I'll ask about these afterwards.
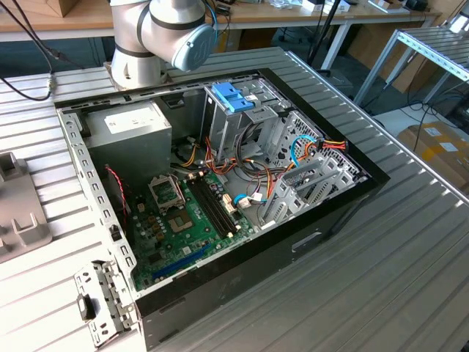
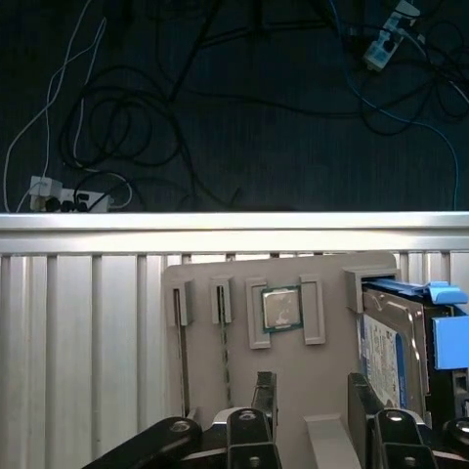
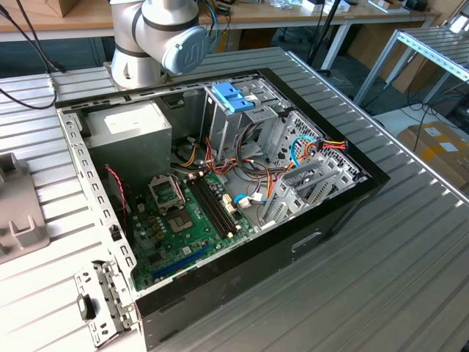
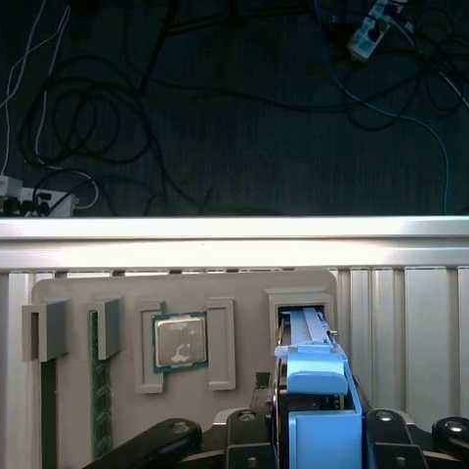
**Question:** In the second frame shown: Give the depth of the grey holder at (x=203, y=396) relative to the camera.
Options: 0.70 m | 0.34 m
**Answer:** 0.34 m

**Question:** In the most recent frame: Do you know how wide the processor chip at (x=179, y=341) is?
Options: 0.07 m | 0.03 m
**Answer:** 0.03 m

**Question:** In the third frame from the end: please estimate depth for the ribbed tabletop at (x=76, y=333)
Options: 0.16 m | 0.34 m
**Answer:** 0.34 m

